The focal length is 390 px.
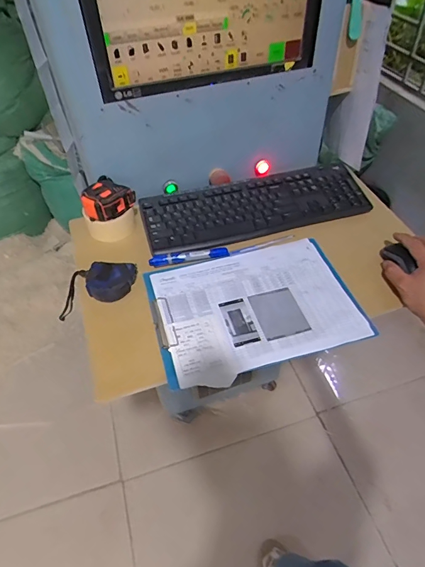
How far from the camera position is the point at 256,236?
0.726 metres

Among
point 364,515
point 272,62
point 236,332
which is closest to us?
point 236,332

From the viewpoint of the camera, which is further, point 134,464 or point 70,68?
point 134,464

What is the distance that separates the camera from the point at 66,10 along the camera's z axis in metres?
0.535

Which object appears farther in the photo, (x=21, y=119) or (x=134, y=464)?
(x=21, y=119)

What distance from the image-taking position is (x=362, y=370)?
5.142 feet

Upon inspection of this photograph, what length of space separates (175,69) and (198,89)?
5.3cm

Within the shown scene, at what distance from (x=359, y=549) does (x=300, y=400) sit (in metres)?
0.550

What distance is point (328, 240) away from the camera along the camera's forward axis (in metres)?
0.788

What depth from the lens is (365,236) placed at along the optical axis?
767 millimetres

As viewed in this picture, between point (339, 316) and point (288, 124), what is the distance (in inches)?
16.34

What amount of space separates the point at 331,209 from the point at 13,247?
6.354 ft

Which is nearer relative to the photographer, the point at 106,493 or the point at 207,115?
the point at 207,115

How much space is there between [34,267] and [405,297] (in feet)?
6.575

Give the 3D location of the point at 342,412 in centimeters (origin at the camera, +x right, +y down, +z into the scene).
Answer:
(55.3, 54.5, 163.9)

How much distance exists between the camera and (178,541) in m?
1.399

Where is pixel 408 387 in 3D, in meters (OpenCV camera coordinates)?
(0.788, 0.417, 1.549)

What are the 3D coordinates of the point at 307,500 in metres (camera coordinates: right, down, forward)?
(0.363, 0.830, 1.481)

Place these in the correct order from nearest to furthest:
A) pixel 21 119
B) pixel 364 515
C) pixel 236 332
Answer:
pixel 236 332
pixel 364 515
pixel 21 119

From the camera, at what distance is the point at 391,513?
1404 millimetres

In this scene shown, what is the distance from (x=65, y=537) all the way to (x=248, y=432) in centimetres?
80.5

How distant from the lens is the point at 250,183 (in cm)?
78.0

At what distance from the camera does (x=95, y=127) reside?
2.159 feet
